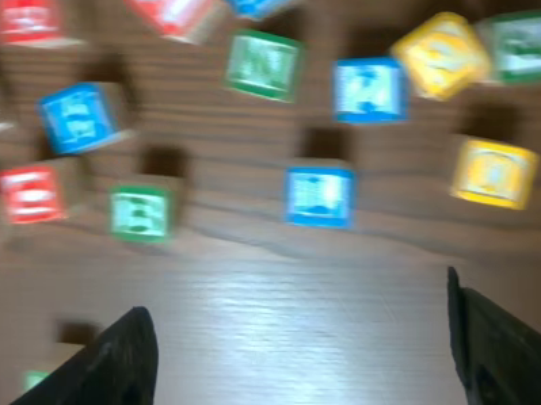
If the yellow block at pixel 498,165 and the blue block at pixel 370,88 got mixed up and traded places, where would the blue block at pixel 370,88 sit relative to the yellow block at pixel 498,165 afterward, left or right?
right

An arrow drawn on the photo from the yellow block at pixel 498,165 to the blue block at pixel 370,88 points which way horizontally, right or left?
left

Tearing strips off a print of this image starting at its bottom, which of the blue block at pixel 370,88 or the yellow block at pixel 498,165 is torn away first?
the yellow block

